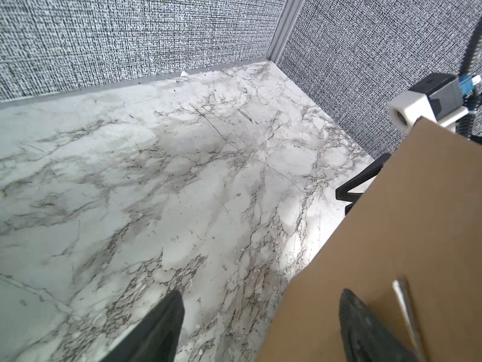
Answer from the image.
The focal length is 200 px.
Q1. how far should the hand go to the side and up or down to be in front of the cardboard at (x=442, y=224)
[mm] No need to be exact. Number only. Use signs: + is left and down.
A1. -75, -37

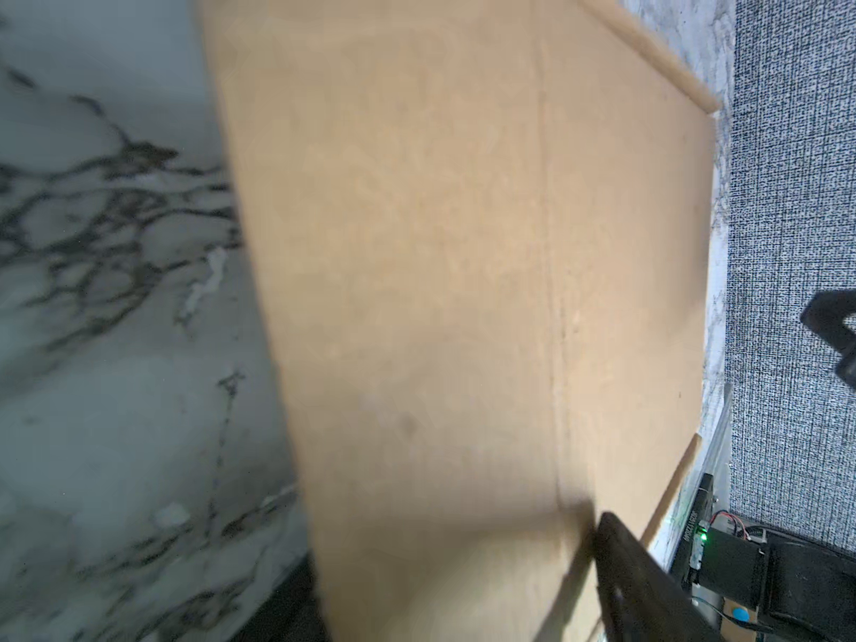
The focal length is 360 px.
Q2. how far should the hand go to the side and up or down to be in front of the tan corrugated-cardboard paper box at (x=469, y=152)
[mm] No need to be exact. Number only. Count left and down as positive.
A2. 1, -85

